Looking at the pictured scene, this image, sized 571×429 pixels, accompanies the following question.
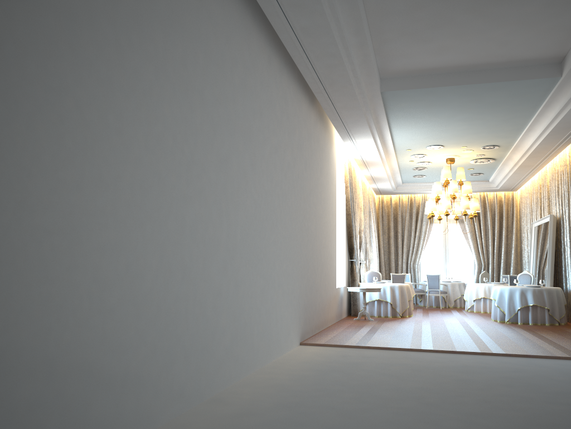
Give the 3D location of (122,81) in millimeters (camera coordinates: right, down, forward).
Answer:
(-1092, -890, 3311)

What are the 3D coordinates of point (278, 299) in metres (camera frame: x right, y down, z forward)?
(-0.10, 1.16, 6.77)

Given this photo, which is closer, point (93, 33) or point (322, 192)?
point (93, 33)

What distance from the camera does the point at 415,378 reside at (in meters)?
5.52

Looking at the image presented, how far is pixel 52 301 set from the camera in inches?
105

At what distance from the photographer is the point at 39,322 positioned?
256cm

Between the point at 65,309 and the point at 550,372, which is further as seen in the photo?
the point at 550,372

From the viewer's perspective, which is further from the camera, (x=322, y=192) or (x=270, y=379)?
(x=322, y=192)

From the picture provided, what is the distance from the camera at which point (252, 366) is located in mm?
5714

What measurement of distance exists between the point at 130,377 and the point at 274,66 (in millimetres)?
4733

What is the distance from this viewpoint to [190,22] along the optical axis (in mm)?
4323

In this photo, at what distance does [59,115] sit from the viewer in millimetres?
2733

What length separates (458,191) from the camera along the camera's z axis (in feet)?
42.8

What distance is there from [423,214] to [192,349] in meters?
15.4

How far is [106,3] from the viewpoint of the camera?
10.4ft

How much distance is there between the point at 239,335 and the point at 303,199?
3459mm

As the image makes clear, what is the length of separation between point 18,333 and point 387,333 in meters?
7.75

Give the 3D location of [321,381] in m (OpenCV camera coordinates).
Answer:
(0.39, 1.79, 5.31)

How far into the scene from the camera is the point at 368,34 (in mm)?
6893

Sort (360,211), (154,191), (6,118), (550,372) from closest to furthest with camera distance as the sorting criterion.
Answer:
1. (6,118)
2. (154,191)
3. (550,372)
4. (360,211)

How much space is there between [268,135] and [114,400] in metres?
4.07

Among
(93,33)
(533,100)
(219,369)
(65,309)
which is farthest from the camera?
(533,100)

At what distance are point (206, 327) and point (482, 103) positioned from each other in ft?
23.8
